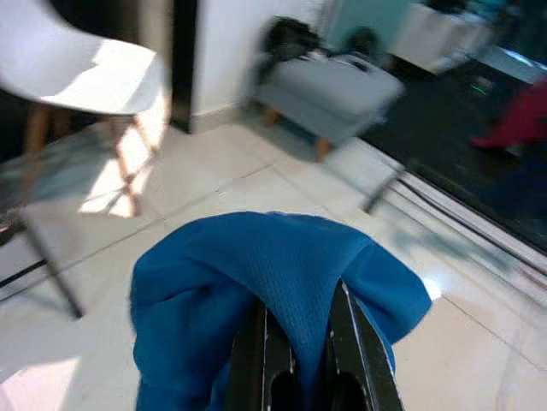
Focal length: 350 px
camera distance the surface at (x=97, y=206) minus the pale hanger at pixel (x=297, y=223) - Not in this picture
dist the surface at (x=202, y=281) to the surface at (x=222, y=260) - 1.5 centimeters
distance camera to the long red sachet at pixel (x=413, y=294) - Can't see any long red sachet
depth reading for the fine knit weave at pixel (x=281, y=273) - 7.9 centimeters
